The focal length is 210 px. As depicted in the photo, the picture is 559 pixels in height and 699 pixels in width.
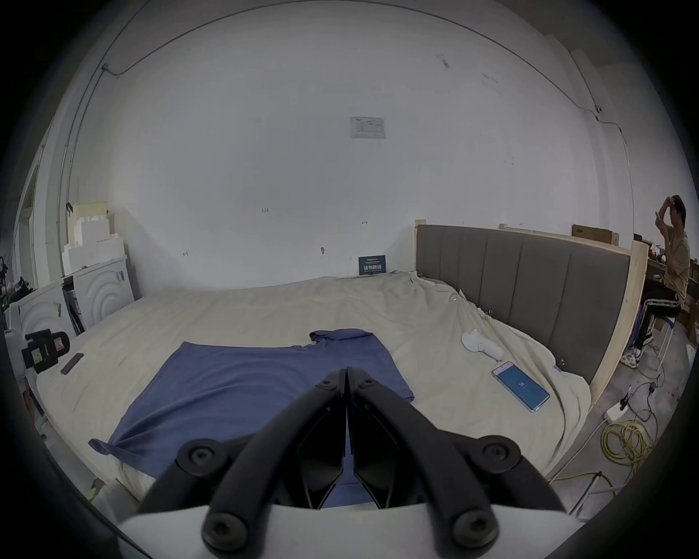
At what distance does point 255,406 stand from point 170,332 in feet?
1.918

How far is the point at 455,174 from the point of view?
125.1 cm

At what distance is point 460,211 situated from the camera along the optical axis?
132.7 cm

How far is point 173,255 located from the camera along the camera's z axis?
1.142m

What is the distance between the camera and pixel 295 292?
1.056 metres

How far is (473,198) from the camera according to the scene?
131.3cm

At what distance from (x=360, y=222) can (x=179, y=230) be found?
50.47 inches

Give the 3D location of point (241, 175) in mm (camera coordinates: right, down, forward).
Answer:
(-684, -660, 1090)

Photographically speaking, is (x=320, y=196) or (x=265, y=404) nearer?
(x=265, y=404)

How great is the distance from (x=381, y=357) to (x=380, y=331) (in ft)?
0.421

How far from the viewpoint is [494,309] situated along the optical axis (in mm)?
574

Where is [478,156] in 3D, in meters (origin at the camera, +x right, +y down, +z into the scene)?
(1.003, -0.965, 1.225)

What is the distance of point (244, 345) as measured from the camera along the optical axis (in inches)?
22.34

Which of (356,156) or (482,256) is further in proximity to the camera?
(356,156)

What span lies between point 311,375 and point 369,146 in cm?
130.1

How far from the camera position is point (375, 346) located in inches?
21.38

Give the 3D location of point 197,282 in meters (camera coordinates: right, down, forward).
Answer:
(-1.088, 0.015, 1.216)

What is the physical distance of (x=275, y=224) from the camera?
1204 millimetres

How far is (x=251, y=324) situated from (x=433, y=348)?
629mm

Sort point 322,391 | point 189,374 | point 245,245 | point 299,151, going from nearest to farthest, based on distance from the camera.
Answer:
point 322,391
point 189,374
point 299,151
point 245,245

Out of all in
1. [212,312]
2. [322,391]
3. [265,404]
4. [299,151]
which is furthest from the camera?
[299,151]

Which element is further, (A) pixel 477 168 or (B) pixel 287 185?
(A) pixel 477 168

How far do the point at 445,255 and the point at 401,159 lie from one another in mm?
747
